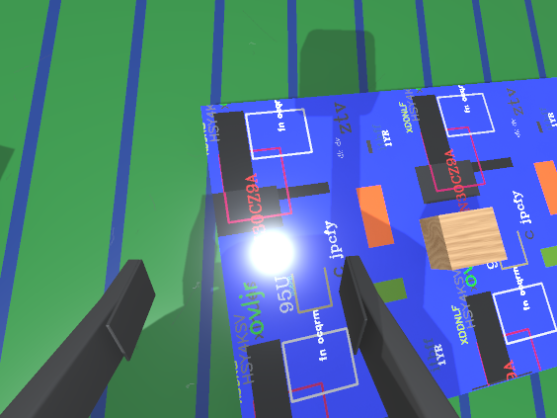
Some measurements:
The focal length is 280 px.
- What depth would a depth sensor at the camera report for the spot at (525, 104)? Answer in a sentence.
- From where the picture was taken, the spot at (525, 104) is about 18.1 centimetres away.
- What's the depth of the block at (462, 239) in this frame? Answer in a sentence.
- Relative to the camera, the block at (462, 239) sits at a depth of 14.2 centimetres.
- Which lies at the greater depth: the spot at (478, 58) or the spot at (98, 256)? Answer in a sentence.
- Of the spot at (478, 58) and the spot at (98, 256), the more remote from the camera is the spot at (478, 58).
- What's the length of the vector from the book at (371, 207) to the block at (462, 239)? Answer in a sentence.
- Taking depth into account, the book at (371, 207) and the block at (462, 239) are 4.6 centimetres apart.
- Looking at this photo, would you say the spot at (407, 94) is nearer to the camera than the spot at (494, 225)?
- No.
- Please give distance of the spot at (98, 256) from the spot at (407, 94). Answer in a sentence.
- The spot at (407, 94) lies at a distance from the spot at (98, 256) of about 19.8 centimetres.
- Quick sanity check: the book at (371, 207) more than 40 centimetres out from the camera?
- No.
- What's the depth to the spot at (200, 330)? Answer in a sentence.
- From the lens, the spot at (200, 330) is about 15.2 centimetres away.
